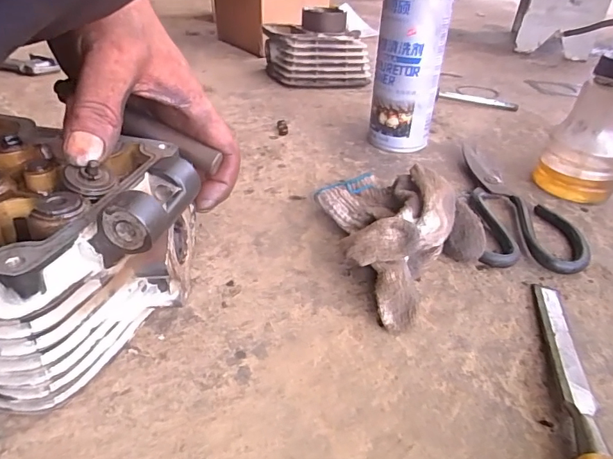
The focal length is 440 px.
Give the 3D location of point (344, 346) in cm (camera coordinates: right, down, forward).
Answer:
(2.1, 6.7, 25.2)

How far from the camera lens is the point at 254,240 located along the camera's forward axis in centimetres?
33.1

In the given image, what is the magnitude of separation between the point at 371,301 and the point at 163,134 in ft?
0.561

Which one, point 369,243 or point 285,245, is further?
point 285,245

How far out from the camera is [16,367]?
0.595 feet

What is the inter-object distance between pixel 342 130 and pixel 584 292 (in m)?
0.311

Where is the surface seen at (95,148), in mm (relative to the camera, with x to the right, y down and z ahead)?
(-106, -41, 225)

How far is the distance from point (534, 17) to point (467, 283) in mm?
893

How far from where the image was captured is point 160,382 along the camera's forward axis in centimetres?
22.5

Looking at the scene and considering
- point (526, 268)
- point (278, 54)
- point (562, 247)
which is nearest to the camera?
point (526, 268)

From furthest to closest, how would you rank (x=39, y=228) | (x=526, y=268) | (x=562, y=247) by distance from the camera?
1. (x=562, y=247)
2. (x=526, y=268)
3. (x=39, y=228)

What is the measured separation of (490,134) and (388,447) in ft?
1.447

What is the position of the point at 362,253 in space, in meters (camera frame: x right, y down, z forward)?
(0.035, 0.015, 0.277)

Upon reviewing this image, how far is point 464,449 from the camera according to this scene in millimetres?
206

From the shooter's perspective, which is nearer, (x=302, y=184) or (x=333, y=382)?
(x=333, y=382)

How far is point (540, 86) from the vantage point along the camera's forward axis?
2.383 feet

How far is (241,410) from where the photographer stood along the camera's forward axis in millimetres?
215

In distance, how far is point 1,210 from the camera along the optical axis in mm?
212

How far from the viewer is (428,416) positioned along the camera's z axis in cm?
21.9

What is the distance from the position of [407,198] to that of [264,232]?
11.0 centimetres

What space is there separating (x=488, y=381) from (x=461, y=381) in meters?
0.015

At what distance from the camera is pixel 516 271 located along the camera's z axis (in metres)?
0.317
